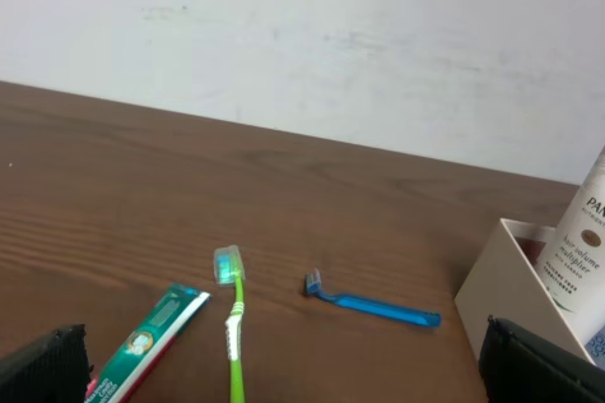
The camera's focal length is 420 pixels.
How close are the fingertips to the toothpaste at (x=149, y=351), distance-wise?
18.7 cm away.

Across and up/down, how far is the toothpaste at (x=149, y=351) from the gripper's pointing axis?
It's 7.8 cm to the left and 12.5 cm down in the gripper's frame.

